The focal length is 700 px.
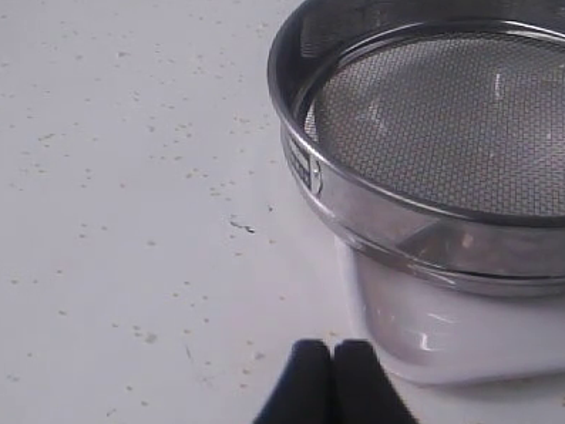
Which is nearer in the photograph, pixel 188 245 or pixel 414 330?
pixel 414 330

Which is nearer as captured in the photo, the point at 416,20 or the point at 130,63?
the point at 416,20

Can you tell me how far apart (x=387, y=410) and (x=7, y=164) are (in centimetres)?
33.2

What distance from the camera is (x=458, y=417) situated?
253 millimetres

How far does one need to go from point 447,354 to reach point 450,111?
0.136m

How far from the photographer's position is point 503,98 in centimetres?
35.6

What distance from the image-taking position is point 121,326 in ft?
0.965

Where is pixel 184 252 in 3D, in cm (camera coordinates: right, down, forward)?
(-4.4, 1.8, 32.0)

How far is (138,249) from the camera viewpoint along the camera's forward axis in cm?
32.4

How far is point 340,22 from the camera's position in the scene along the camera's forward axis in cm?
36.9

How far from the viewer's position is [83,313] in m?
0.301

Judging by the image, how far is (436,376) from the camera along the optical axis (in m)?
0.259

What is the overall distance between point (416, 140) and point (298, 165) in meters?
0.075

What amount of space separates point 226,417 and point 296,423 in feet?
0.588

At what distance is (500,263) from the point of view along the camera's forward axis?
0.258 meters

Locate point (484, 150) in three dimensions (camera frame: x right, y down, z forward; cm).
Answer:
(9.7, -3.0, 33.2)

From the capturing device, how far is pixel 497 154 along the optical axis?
32.9 cm

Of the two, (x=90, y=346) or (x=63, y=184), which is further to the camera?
(x=63, y=184)

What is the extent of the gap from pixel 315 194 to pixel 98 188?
0.401 ft

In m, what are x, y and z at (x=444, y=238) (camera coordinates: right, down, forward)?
(0.060, 0.010, 0.257)

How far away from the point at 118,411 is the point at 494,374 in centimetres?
14.0

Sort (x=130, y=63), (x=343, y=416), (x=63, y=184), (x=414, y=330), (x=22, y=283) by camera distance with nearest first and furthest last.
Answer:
(x=343, y=416)
(x=414, y=330)
(x=22, y=283)
(x=63, y=184)
(x=130, y=63)

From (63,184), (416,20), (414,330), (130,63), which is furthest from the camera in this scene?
(130,63)
